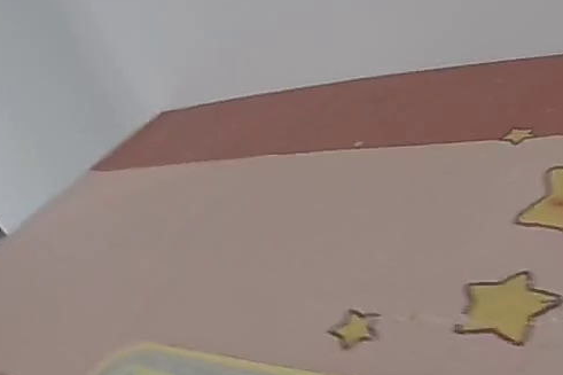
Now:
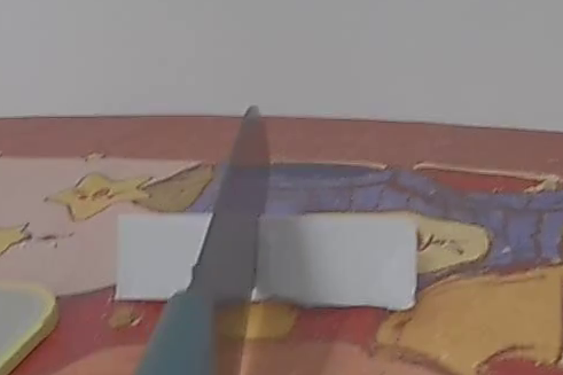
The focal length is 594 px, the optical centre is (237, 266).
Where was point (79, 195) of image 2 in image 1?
out of view
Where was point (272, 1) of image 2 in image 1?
out of view
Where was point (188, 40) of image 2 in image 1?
out of view
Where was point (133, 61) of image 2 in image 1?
out of view
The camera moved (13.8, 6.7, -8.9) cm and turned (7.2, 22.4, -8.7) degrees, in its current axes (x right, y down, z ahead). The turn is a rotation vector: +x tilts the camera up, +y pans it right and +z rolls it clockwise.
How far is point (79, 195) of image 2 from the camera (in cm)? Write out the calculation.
In image 1: out of view, so can't triangulate
Depth ≈ 35.9 cm
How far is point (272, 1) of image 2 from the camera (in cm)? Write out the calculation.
In image 1: out of view, so can't triangulate
Depth ≈ 42.2 cm
